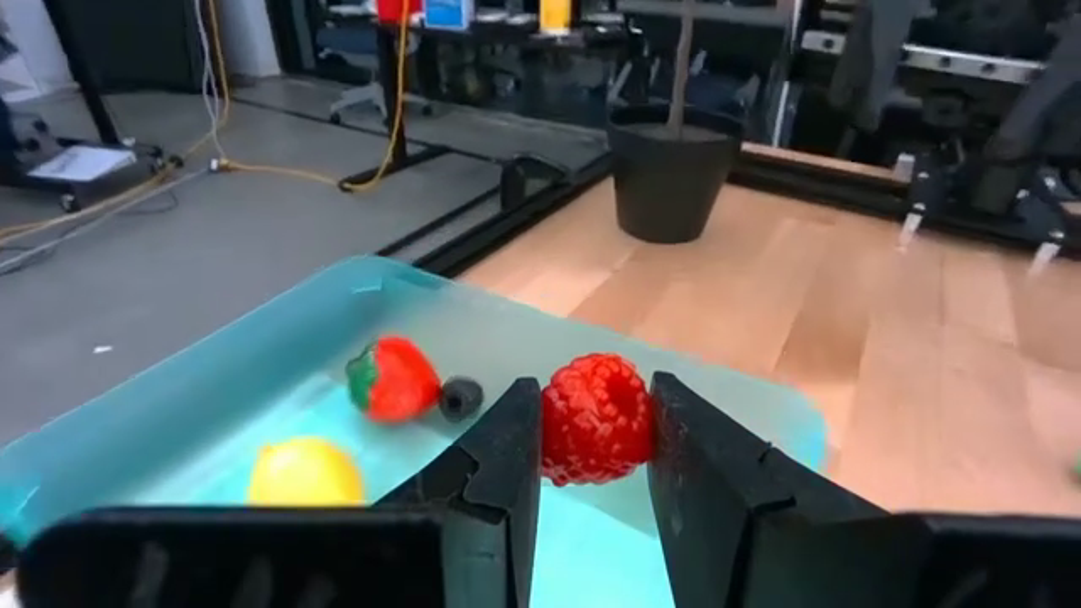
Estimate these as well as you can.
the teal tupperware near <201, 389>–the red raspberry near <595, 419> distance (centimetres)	23
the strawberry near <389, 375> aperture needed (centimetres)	4
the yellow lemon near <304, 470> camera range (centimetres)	22
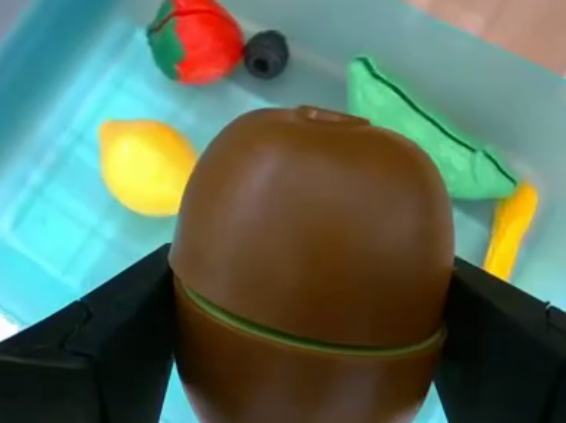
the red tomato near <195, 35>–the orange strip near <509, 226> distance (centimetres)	17
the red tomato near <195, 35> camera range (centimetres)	22
